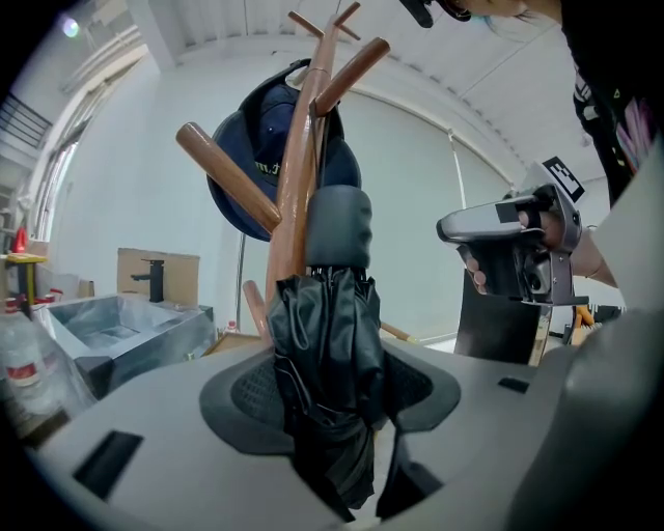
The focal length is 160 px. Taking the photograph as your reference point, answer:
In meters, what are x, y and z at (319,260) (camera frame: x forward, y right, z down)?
(0.098, -0.008, -0.002)

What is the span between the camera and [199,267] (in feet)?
1.86

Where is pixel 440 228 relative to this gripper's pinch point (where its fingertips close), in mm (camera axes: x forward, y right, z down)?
(26, 100, -89)

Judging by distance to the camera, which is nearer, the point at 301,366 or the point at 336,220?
the point at 301,366

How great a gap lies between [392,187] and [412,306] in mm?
925

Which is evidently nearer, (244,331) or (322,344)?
(322,344)

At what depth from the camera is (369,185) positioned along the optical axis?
41.25 inches

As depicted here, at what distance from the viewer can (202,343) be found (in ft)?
1.53

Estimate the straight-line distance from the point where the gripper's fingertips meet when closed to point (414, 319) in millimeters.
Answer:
1223

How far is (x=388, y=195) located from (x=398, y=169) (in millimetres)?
296

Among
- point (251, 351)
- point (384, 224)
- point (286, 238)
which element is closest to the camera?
point (251, 351)

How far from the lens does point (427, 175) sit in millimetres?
1186

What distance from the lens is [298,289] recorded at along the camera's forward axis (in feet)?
0.29

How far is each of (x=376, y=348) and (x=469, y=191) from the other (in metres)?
2.13

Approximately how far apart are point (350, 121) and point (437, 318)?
1.81m

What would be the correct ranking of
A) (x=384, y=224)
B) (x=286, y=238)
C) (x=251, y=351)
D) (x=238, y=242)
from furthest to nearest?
(x=384, y=224), (x=238, y=242), (x=286, y=238), (x=251, y=351)

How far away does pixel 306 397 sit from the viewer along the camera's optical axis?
77mm

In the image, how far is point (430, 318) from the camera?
1.12 m

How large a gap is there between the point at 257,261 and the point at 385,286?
0.84 m

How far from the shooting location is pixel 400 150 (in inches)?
44.68

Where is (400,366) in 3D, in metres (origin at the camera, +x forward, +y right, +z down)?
(0.074, 0.038, 0.057)

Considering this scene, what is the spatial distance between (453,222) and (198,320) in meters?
0.73

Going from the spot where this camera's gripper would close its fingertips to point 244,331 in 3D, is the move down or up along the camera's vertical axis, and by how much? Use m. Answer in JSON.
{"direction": "down", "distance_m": 0.355}

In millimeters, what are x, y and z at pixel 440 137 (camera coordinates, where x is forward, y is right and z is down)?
(1273, 1237, -1447)

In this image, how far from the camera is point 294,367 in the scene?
0.08 meters

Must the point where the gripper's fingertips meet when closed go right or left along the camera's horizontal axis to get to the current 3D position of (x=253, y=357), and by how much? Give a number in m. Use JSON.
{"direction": "left", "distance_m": 0.049}

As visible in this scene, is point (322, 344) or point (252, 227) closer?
point (322, 344)
